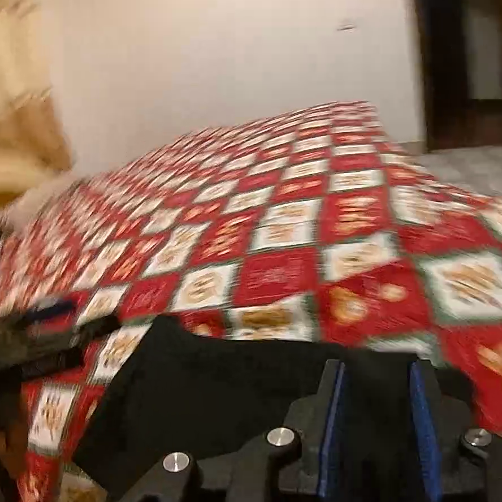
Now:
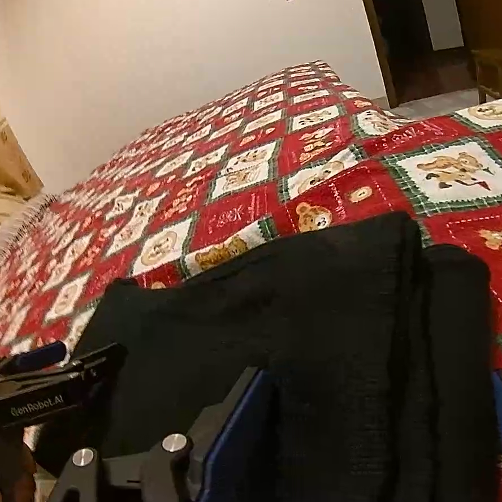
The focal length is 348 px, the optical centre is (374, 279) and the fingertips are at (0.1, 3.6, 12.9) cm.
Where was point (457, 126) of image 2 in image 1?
[482, 232]
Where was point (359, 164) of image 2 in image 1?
[394, 261]
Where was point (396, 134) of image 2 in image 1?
[429, 230]
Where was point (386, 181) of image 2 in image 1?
[415, 283]
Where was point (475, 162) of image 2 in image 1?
[490, 276]
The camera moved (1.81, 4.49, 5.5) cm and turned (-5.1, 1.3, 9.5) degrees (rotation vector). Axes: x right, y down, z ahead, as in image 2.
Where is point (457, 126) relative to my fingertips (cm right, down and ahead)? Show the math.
In image 1: (482, 232)
Lens distortion: too large to triangulate
Depth ≈ 30.6 cm
Right of the camera ≈ 8.1 cm
Down from the camera ≈ -14.7 cm
Offset = (right, down, depth) − fingertips = (8.1, -14.7, 30.6) − (0.1, 3.6, 12.9) = (8.0, -18.3, 17.7) cm
Is that point where the fingertips would close? no
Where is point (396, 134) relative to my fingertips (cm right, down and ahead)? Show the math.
In image 1: (429, 230)
Lens distortion: too large to triangulate
Depth ≈ 32.7 cm
Right of the camera ≈ 2.2 cm
Down from the camera ≈ -14.5 cm
Offset = (right, down, depth) − fingertips = (2.2, -14.5, 32.7) − (0.1, 3.6, 12.9) = (2.1, -18.1, 19.8) cm
Is that point where the fingertips would close? no
